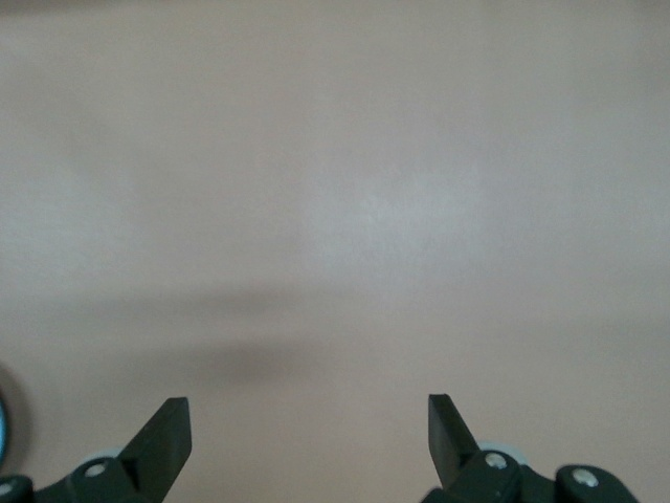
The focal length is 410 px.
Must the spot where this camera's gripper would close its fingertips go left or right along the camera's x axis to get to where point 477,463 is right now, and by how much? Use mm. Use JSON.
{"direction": "right", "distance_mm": 47}

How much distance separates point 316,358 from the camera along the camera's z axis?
495mm

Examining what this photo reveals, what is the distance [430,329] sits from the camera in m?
0.499

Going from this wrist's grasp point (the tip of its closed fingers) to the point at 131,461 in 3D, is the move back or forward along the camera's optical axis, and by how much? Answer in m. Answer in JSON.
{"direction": "back", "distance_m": 0.051}

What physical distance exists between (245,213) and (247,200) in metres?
0.016

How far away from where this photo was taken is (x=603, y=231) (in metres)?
0.504

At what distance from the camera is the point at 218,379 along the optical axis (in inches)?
19.39

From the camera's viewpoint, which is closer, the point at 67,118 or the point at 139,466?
the point at 139,466

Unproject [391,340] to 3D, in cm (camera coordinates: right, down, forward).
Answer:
(6.6, 10.7, 49.7)

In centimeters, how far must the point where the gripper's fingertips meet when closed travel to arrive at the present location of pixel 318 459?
38.3

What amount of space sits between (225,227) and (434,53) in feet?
1.104

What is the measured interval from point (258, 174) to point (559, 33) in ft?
1.366

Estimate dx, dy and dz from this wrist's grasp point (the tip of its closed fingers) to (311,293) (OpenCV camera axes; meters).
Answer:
(-0.021, -0.010, 0.332)

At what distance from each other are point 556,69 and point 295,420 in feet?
1.782

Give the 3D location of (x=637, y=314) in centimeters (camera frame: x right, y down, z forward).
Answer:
(37.6, 7.8, 50.4)

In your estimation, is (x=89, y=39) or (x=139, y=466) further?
(x=89, y=39)

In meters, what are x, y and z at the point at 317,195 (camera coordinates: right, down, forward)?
(-0.024, -0.071, 0.497)

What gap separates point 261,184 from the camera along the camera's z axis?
0.496 metres

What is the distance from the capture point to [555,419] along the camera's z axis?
0.501 metres

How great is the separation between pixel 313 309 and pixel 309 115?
23.8cm

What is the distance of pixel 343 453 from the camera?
495 millimetres

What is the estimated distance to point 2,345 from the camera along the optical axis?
1.597 feet

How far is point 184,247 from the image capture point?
1.618 ft

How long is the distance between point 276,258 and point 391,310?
15.4cm
